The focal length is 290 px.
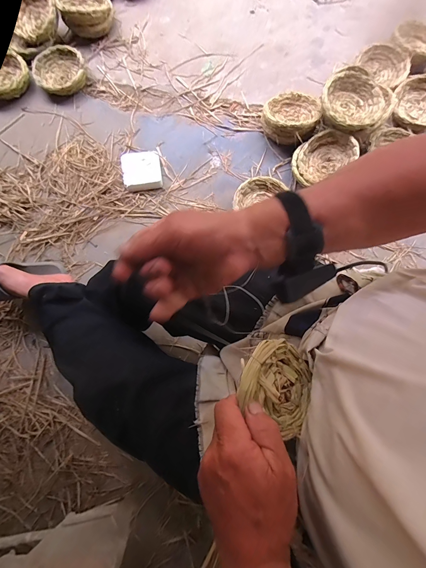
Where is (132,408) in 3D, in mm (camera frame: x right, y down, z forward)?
(-123, 190, 439)

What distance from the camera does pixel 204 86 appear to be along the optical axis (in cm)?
108.4

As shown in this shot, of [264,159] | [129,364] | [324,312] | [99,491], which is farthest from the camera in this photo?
[264,159]

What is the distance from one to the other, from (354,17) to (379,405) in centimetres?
150.9

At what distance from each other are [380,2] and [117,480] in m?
1.925

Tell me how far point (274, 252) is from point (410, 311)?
0.494 feet

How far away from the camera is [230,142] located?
101.9 centimetres

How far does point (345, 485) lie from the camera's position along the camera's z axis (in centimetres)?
24.2

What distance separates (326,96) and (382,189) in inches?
30.92

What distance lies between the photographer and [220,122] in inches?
41.01

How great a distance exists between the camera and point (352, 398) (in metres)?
0.260

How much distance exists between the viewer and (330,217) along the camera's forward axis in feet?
0.921

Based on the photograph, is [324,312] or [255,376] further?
[324,312]

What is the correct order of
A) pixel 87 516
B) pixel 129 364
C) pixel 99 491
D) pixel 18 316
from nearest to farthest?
pixel 129 364
pixel 87 516
pixel 99 491
pixel 18 316

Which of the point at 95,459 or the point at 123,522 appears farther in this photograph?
the point at 95,459

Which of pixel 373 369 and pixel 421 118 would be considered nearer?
pixel 373 369

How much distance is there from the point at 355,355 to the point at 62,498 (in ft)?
2.886

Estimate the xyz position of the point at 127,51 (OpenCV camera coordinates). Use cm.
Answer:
(-33.6, -91.7, 113.1)

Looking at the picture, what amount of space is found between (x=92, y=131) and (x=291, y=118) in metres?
0.708

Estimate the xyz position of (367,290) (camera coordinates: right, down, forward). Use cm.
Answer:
(19.7, 0.9, 36.6)

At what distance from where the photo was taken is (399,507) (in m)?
0.189

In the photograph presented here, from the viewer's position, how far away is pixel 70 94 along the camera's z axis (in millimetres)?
1049

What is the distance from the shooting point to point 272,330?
1.377ft
